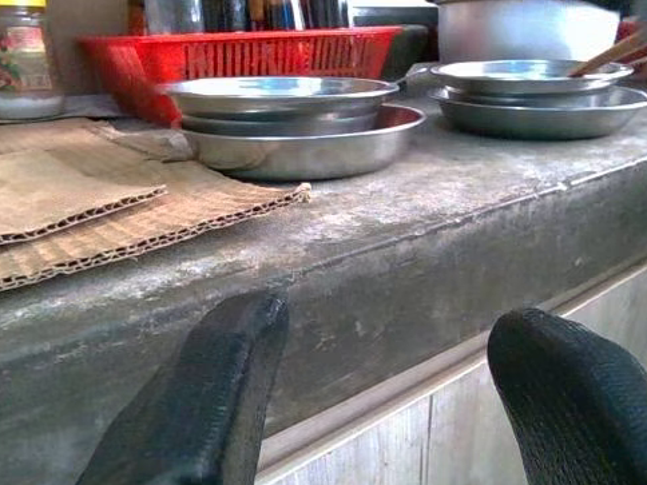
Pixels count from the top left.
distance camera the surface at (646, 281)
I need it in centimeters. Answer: 37.8cm
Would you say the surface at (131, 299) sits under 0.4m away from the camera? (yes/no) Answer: yes
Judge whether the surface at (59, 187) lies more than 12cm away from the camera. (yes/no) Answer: yes
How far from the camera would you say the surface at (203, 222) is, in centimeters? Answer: 21.7cm
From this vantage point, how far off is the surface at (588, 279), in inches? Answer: 13.1in
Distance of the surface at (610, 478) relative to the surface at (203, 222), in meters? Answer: 0.179m
